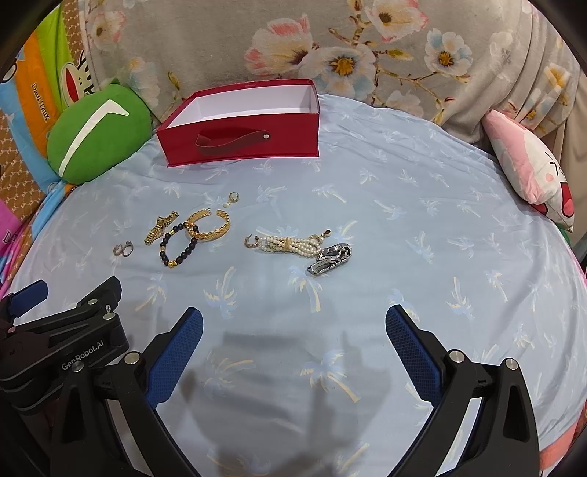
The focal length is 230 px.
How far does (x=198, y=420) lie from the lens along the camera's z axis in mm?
137

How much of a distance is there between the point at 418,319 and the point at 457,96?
2.248 ft

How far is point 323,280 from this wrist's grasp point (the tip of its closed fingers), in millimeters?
109

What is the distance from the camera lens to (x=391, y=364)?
0.562ft

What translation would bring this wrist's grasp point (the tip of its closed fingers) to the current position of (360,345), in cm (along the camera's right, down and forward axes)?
(5.8, 5.3, 5.7)

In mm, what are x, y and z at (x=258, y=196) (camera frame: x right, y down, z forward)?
(-54, -76, 333)

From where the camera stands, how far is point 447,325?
19.2 cm

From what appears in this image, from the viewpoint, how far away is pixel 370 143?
1.514 ft

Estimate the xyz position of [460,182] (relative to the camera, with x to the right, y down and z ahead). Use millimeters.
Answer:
(363, -141, 389)

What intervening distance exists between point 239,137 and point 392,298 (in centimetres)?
36.6

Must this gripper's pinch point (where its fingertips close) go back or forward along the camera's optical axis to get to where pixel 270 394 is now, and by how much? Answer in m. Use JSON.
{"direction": "forward", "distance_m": 0.029}

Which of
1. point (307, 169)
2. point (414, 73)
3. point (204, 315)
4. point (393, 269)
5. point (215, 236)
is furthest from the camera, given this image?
point (414, 73)

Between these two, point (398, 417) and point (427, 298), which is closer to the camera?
point (398, 417)

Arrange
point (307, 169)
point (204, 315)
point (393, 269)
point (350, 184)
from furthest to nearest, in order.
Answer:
point (307, 169) > point (350, 184) > point (393, 269) > point (204, 315)

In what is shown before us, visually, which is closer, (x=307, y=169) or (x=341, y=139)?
(x=307, y=169)

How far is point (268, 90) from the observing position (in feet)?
1.640

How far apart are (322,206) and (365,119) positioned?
1.167 ft

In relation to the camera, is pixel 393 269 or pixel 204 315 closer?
pixel 204 315

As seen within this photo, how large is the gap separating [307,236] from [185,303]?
0.532 ft

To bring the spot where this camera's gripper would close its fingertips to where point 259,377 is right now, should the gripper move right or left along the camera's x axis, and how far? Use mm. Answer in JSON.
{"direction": "left", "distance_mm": 31}

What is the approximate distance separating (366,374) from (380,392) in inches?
0.87

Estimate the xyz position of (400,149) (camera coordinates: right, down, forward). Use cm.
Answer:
(24.8, -22.8, 45.7)

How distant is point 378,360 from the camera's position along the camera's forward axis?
17.6cm

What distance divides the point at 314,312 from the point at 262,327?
0.051 metres

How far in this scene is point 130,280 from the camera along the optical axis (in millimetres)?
228

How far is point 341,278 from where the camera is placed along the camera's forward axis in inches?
9.28

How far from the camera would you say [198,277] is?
0.774ft
